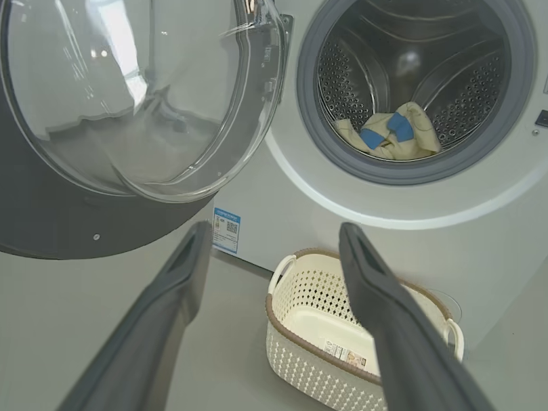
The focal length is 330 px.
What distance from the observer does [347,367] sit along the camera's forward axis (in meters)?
0.432

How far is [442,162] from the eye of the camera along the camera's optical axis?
49.8 centimetres

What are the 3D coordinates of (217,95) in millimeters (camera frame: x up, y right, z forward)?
(134, -69, 395)

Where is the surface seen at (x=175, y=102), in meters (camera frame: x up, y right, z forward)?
(0.111, -0.105, 0.346)

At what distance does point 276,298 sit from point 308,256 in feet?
0.360

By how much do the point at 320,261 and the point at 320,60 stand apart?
0.361m

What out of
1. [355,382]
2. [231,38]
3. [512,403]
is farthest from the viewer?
[512,403]

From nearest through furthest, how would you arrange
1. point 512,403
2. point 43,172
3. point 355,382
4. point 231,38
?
point 43,172 → point 231,38 → point 355,382 → point 512,403

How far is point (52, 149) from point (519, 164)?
1.863 feet

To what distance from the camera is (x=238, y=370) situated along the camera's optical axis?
0.562m

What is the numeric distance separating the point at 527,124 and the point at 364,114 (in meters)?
0.284

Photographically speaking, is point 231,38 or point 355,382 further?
point 355,382

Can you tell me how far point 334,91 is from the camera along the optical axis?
0.597m

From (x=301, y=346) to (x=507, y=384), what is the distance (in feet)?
1.467

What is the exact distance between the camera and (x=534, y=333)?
2.391 ft

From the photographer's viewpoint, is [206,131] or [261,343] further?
[261,343]

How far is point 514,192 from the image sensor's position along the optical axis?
0.467 meters

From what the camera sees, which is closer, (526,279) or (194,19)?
(194,19)

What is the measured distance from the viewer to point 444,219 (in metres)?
0.533

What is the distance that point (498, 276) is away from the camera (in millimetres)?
532

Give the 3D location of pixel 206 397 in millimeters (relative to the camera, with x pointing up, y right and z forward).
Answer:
(-294, -102, 518)

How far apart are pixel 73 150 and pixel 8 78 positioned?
0.248 feet

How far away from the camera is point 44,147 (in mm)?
269
